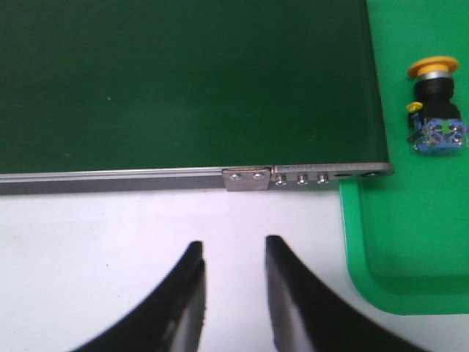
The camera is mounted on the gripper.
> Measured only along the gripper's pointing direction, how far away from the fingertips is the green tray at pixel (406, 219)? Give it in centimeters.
About 16.5 cm along the axis.
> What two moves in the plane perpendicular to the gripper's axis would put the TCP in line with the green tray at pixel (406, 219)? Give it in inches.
It's 5.4 in to the right and 2.8 in down.
